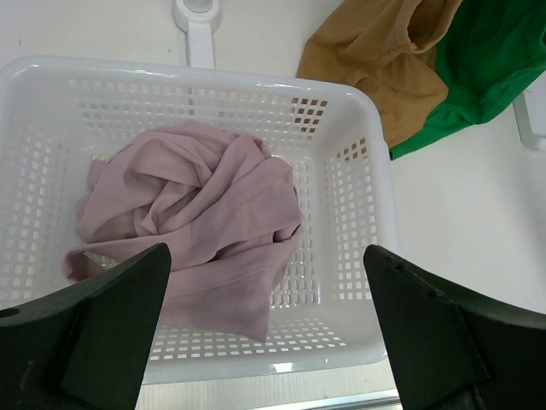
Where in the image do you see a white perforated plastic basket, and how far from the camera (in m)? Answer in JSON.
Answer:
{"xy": [367, 170], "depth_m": 0.339}

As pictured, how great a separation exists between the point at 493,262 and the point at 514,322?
46.3cm

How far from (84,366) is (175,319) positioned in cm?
23.6

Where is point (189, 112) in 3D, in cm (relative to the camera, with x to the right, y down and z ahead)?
(-8.7, -9.9, 34.3)

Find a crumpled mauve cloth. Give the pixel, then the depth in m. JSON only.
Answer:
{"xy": [205, 205], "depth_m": 0.321}

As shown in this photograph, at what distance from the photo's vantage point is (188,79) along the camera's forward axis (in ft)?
1.00

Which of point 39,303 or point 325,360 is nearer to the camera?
point 39,303

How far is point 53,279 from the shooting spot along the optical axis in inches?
12.58

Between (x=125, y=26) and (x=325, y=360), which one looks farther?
(x=125, y=26)

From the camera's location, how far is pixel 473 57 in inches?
17.11

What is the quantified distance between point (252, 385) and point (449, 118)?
44.1 cm

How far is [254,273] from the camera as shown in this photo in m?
0.31

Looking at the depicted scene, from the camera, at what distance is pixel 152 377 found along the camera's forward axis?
0.24 metres

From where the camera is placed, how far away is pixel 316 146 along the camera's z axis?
40.3 centimetres

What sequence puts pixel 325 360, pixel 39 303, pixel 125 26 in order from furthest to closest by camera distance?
pixel 125 26
pixel 325 360
pixel 39 303

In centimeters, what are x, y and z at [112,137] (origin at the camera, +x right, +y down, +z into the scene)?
(-18.0, -7.8, 36.6)

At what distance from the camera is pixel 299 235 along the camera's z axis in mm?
342

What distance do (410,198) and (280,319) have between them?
0.782 feet

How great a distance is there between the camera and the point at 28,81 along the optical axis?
280 millimetres
